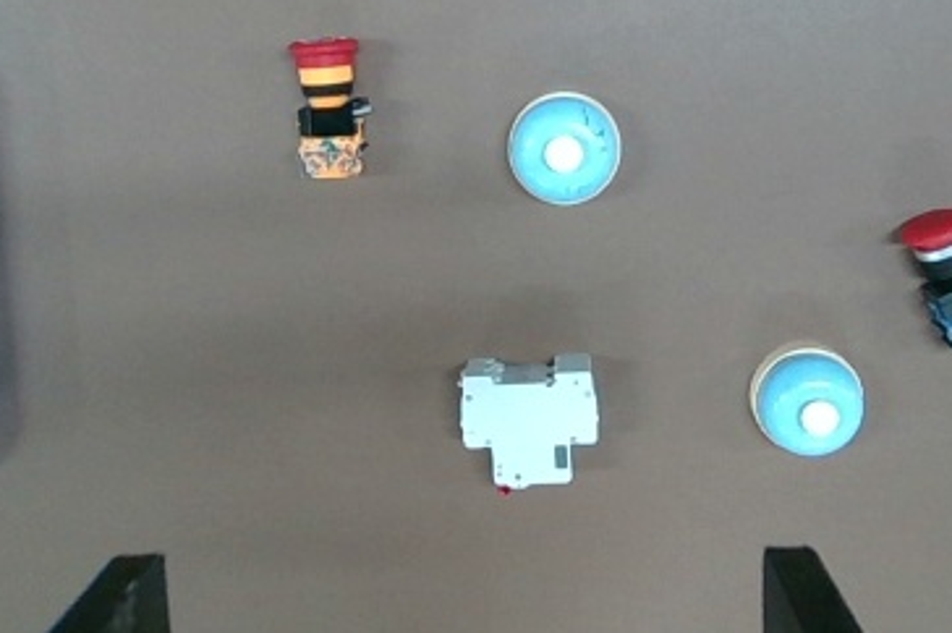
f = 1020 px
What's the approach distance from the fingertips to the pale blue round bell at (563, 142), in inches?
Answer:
15.2 inches.
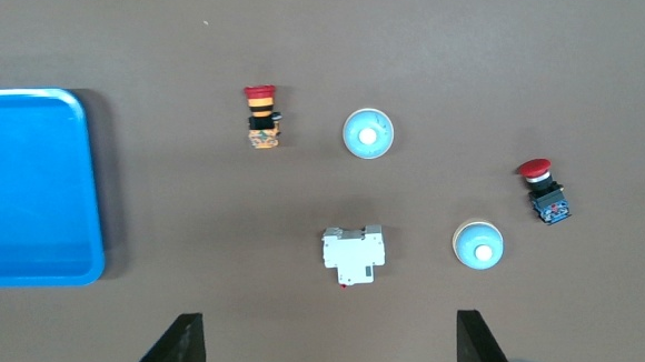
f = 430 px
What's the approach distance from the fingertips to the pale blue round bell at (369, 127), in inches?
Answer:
14.1 inches.
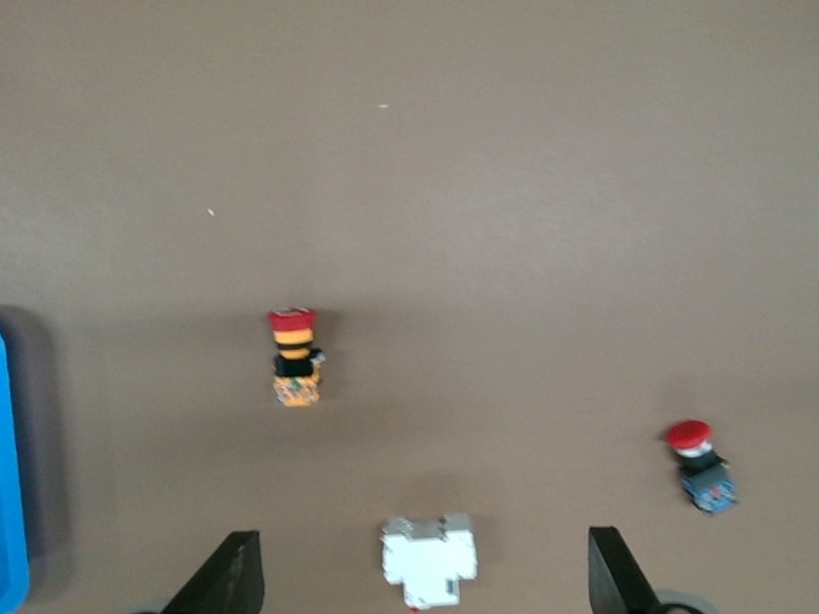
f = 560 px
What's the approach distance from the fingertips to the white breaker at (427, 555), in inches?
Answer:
11.5 inches.
